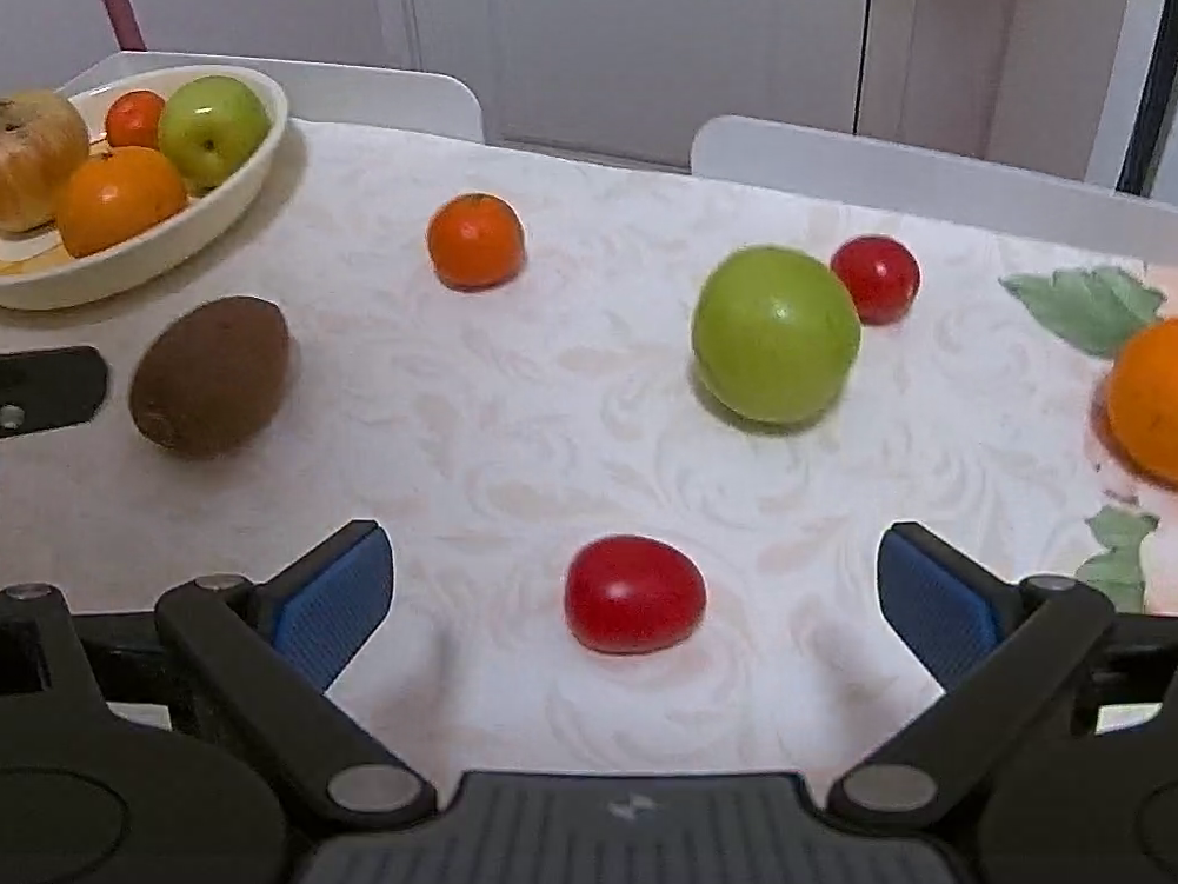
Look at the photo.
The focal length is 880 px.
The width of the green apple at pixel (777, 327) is 5.0 centimetres.
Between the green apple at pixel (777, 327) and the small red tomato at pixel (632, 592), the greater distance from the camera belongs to the green apple.
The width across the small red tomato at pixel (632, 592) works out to 3.5 centimetres.
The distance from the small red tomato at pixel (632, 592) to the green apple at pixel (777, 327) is 8.8 centimetres.
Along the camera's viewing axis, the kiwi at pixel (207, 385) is 25.6 centimetres out.
